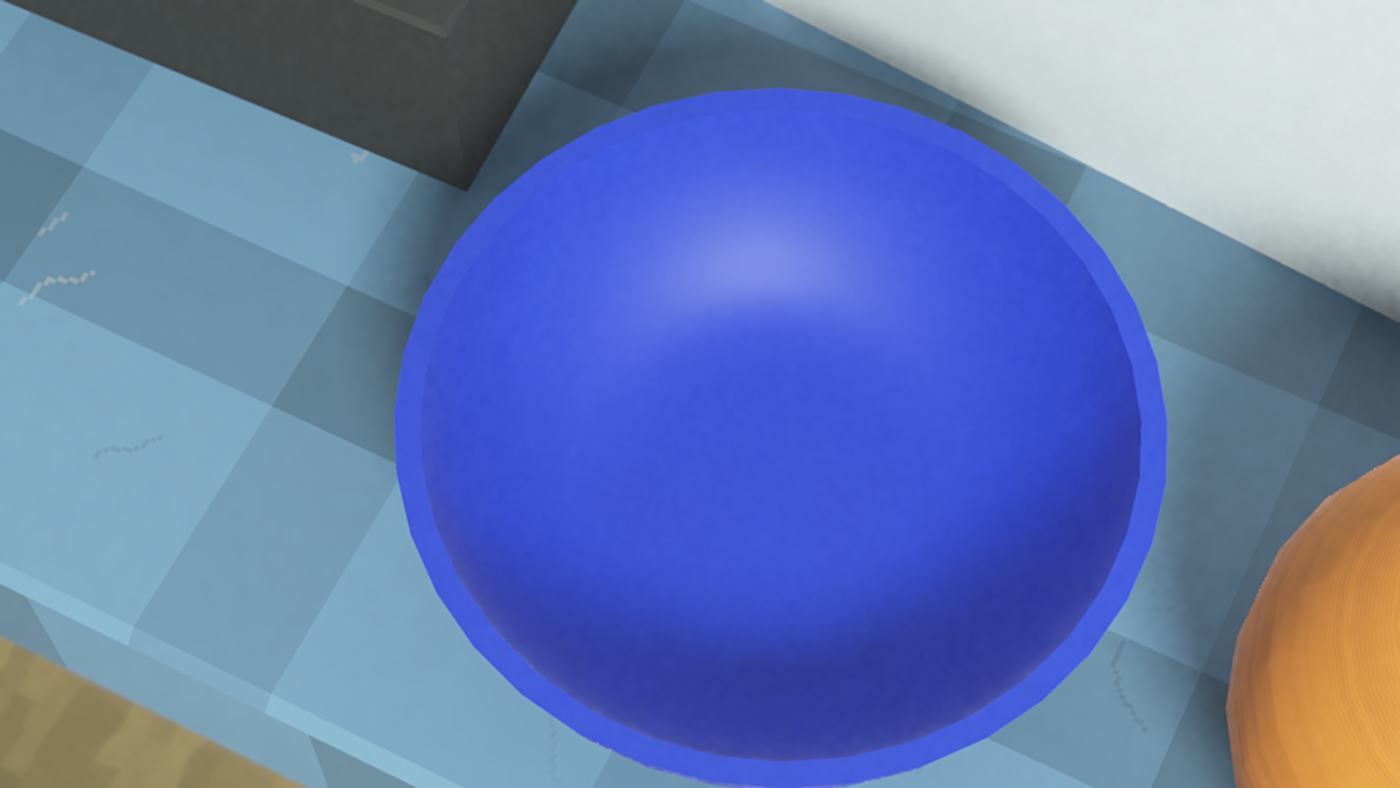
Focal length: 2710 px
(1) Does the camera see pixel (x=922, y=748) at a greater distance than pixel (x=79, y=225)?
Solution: no
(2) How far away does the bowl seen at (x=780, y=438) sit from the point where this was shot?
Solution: 33.9 centimeters
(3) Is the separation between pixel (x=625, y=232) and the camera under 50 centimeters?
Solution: yes
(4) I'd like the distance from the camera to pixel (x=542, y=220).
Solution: 33.1 centimeters
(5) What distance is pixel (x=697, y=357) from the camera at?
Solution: 34.4 centimeters
